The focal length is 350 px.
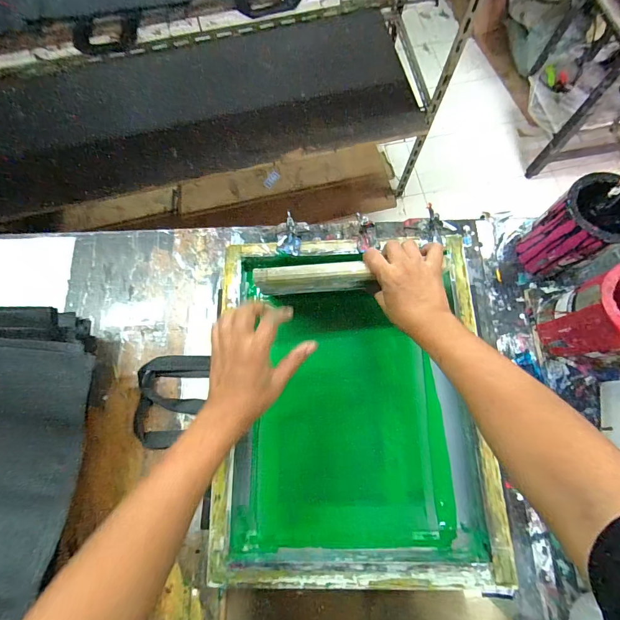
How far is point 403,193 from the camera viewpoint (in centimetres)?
159.8

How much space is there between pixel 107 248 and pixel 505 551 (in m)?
0.80

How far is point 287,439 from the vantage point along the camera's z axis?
1.809ft

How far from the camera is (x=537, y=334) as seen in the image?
0.56 m

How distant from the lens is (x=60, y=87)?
30.81 inches

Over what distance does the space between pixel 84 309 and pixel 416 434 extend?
1.997 feet

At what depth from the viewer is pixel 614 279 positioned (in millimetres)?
438

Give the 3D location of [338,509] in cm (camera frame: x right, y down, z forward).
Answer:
(4.2, 29.8, 52.6)

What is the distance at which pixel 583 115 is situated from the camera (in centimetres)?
126.4

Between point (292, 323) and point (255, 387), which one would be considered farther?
point (292, 323)

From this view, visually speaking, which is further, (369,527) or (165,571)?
(369,527)

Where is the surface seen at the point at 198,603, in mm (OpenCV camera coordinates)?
(-157, 412, 494)

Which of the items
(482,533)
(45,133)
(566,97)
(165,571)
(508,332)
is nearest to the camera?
(165,571)

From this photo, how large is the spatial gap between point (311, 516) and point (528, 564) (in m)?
0.31

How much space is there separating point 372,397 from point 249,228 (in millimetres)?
378

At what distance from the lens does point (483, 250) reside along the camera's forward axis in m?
0.62

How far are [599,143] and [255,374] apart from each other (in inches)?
80.48

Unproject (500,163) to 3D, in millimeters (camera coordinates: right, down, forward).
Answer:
(915, -706, 1683)

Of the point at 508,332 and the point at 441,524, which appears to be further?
the point at 508,332

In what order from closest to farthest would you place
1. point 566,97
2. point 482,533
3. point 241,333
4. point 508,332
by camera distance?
1. point 241,333
2. point 482,533
3. point 508,332
4. point 566,97

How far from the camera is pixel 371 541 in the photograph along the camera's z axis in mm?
512

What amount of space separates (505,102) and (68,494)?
212.2 centimetres

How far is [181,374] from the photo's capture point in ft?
1.95
